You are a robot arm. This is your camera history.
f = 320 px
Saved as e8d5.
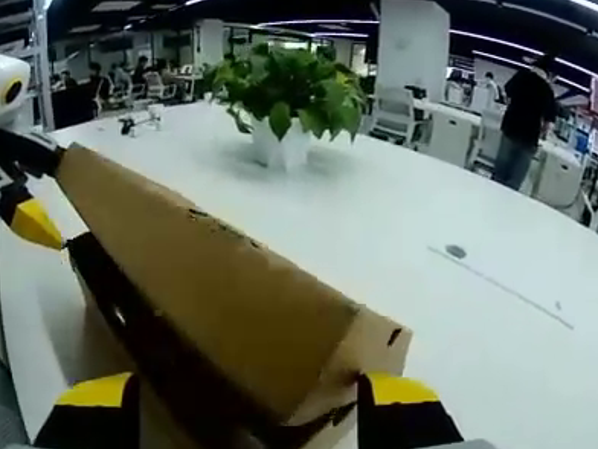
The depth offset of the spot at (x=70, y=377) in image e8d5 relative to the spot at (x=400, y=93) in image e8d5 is -2.85 m.
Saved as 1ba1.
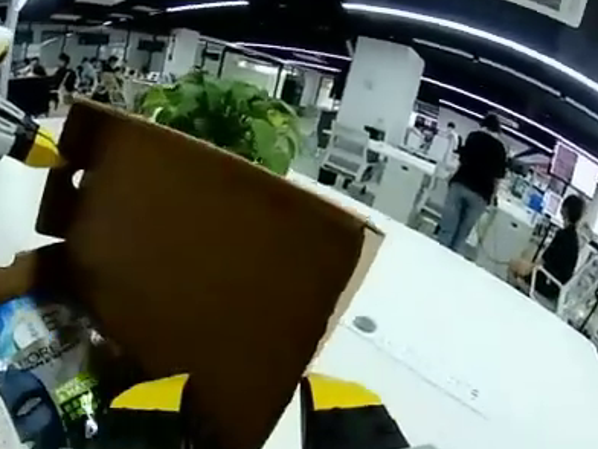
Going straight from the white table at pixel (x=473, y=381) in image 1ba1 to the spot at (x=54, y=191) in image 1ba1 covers 0.62 m.
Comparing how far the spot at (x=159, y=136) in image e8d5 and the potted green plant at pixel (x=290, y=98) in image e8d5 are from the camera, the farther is the spot at (x=159, y=136) in image e8d5.
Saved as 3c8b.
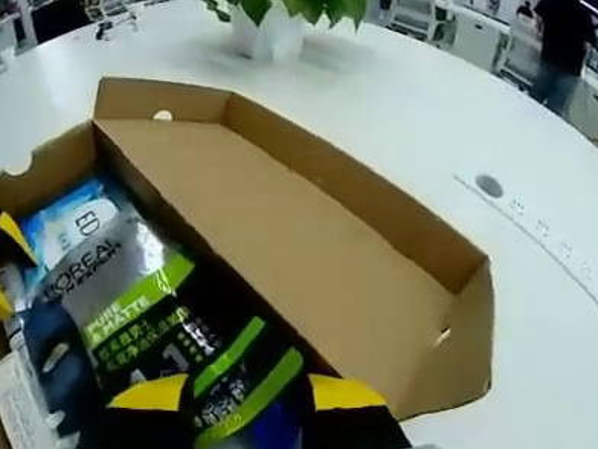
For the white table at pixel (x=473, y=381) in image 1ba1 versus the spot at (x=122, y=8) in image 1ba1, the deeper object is the spot at (x=122, y=8) in image 1ba1.
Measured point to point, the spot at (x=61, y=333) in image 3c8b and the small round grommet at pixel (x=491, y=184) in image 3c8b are 0.45 m apart.
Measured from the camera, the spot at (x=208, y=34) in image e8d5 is 5.65 m away.
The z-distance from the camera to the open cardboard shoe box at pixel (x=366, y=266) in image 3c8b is 0.20 m.
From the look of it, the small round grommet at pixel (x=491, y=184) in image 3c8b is 0.35 m from the camera.
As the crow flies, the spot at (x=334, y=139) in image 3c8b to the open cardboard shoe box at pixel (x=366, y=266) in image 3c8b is 0.22 m.
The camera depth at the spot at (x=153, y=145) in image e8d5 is 0.90 m.
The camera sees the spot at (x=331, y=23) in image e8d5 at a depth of 5.60 m.
